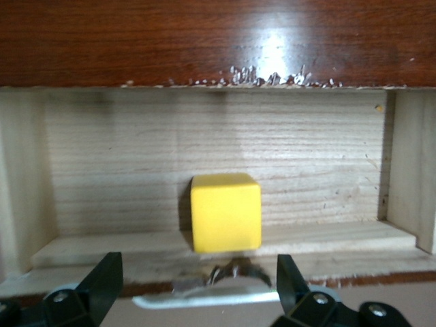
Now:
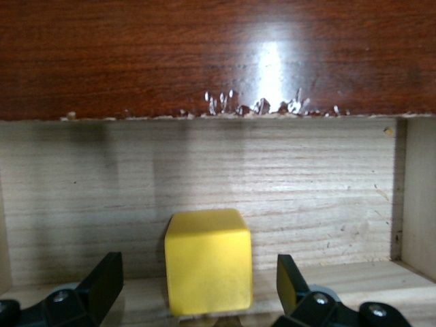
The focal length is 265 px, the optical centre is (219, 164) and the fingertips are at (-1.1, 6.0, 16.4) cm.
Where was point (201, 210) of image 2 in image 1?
[217, 174]
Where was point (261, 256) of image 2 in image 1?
[267, 214]
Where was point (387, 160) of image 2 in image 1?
[377, 133]
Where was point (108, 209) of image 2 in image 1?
[138, 171]
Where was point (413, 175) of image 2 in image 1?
[398, 146]
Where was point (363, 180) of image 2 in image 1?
[356, 150]
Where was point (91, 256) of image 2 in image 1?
[123, 212]
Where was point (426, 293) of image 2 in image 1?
[403, 242]
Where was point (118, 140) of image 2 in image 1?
[147, 112]
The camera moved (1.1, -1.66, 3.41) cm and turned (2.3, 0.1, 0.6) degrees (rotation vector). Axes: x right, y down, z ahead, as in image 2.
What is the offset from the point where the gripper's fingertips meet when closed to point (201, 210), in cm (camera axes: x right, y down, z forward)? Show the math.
Match in image 1: (217, 174)
Lens distortion: small
With the camera's turn undone = (217, 174) rotated by (-2.3, -0.1, -0.6) degrees = (217, 185)
Disparity in y = 185 - 210 = -25 px
Pixels from centre = 185 - 164 = 21 px
Depth = (focal length * move down - pixels from centre * move ahead) / disparity = (265 * (-1.66) - 21 * 3.41) / (-25) = (-439.9 - 71.61) / (-25) = -511.51 / (-25) = 20.5 cm
Right of the camera = (x - centre x) * depth / focal length = (201 - 219) * 20.5 / 265 = -1.4 cm
Down from the camera = (y - centre y) * depth / focal length = (210 - 164) * 20.5 / 265 = 3.6 cm
From the fingertips = (right, down, depth) - fingertips = (-1.4, 3.6, 20.5) - (-1.1, 6.0, 16.4) = (-0.3, -2.4, 4.1) cm
Between the fingers? no
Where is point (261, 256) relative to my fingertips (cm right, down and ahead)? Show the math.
Match in image 1: (267, 214)
Lens distortion: small
With the camera's turn undone = (267, 214) rotated by (-2.3, -0.1, -0.6) degrees = (268, 225)
Disparity in y = 225 - 256 = -31 px
Pixels from centre = 225 - 164 = 61 px
Depth = (focal length * move down - pixels from centre * move ahead) / disparity = (265 * (-1.66) - 61 * 3.41) / (-31) = (-439.9 - 208.01) / (-31) = -647.91 / (-31) = 20.9 cm
Right of the camera = (x - centre x) * depth / focal length = (261 - 219) * 20.9 / 265 = 3.3 cm
Down from the camera = (y - centre y) * depth / focal length = (256 - 164) * 20.9 / 265 = 7.3 cm
From the fingertips = (right, down, depth) - fingertips = (3.3, 7.3, 20.9) - (-1.1, 6.0, 16.4) = (4.4, 1.3, 4.5) cm
Between the fingers? no
